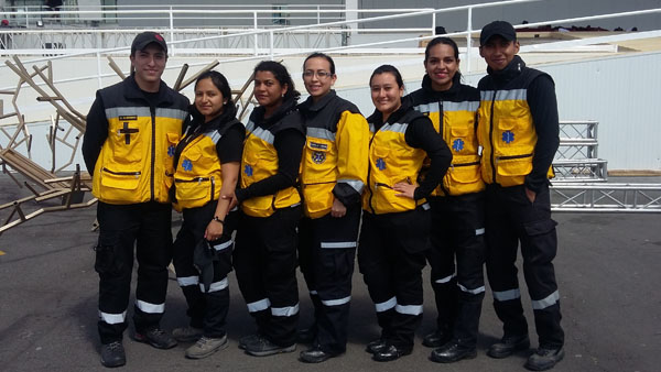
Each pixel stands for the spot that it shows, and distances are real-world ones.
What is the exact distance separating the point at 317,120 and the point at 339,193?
0.48 meters

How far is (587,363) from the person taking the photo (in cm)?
408

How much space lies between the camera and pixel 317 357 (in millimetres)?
4188

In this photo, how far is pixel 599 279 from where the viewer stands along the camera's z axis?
227 inches

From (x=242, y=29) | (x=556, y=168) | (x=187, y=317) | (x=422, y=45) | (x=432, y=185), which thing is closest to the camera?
(x=432, y=185)

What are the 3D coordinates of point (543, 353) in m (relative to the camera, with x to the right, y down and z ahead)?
(1.34, 1.06, 4.04)

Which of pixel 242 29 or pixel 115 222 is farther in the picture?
pixel 242 29

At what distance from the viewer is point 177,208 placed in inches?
166

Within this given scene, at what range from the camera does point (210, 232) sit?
13.3ft

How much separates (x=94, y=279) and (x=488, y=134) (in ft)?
12.9

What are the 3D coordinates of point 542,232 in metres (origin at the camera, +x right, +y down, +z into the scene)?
(1.29, 0.29, 3.91)

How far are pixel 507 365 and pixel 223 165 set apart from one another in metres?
2.22

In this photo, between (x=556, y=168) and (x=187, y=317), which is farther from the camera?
(x=556, y=168)

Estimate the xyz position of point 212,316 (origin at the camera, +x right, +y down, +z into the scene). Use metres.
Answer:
(-0.80, 0.88, 4.34)

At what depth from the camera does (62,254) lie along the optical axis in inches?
268

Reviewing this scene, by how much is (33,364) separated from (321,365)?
1.88m

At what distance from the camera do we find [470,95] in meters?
4.11

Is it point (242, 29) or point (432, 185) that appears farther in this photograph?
point (242, 29)

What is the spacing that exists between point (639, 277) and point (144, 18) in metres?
20.8

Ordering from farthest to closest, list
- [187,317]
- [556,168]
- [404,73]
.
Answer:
1. [404,73]
2. [556,168]
3. [187,317]

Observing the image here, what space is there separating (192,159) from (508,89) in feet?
6.62

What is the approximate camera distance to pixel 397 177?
13.1 ft

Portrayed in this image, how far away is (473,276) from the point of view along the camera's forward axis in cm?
414
